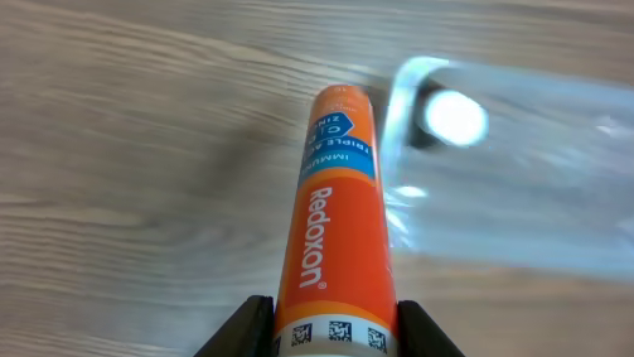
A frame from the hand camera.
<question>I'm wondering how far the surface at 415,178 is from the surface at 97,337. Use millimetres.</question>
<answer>320 mm.</answer>
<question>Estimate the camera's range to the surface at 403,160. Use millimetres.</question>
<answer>364 mm.</answer>
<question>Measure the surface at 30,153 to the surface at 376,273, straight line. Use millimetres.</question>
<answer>355 mm.</answer>
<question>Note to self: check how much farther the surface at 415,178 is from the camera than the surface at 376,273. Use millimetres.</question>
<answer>274 mm.</answer>
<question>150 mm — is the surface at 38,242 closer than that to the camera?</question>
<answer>Nope.</answer>
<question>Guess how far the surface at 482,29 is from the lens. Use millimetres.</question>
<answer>349 mm.</answer>
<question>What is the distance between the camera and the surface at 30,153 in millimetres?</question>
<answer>343 mm.</answer>
